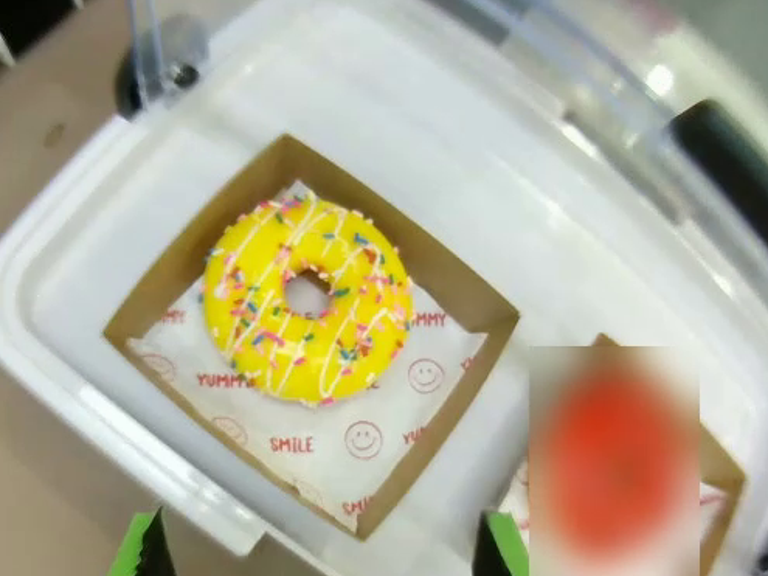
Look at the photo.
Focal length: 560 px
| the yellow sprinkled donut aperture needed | 9.0 cm |
